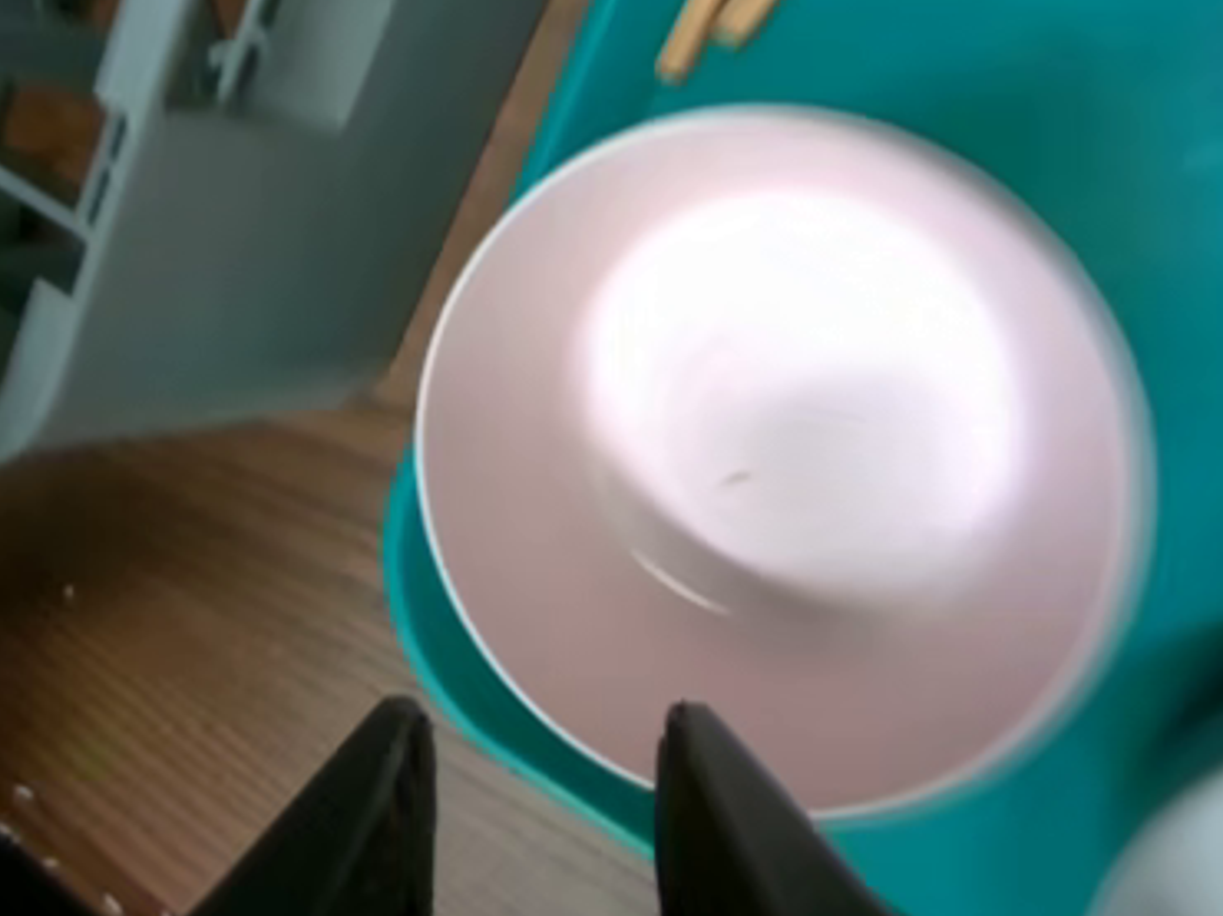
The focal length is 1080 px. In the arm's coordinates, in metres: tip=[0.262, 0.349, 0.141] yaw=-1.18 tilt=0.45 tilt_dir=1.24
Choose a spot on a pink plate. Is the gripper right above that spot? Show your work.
Pink plate: at (788, 431)
Spot straight below the gripper: (764, 451)
Error right in the image ≈ 0.004 m
Error up in the image ≈ 0.005 m
Image right, in the arm's axes = (cos(yaw), sin(yaw)) = (cos(-1.18), sin(-1.18)) = (0.381, -0.925)
Image up, in the arm's axes = (-sin(yaw), cos(yaw)) = (0.925, 0.381)
Move = error right · image right + error up · image up = 0.004 · (0.381, -0.925) + 0.005 · (0.925, 0.381) = (0.006, -0.002) m
Goal = tip + move = (0.262, 0.349) + (0.006, -0.002) = (0.268, 0.347) m
Length of the move = √(0.006² + (-0.002)²) = 0.006 m
Lined up (within 0.02 m)? 0.006 < 0.02, so yes
